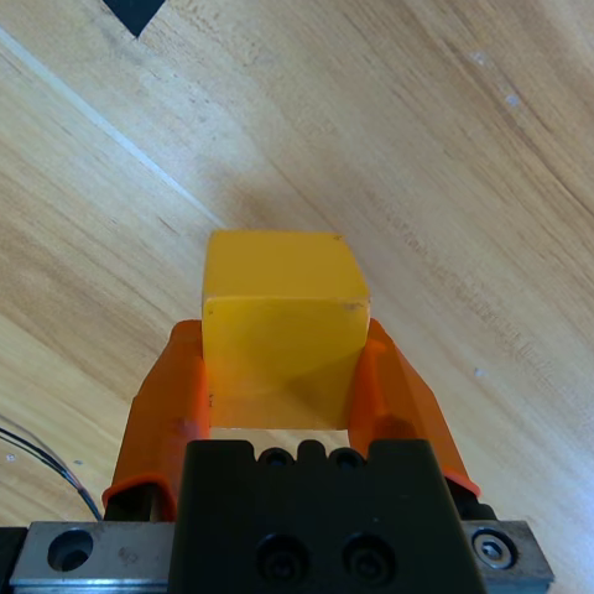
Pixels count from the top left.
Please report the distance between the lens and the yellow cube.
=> 117mm
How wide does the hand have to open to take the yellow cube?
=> 40mm
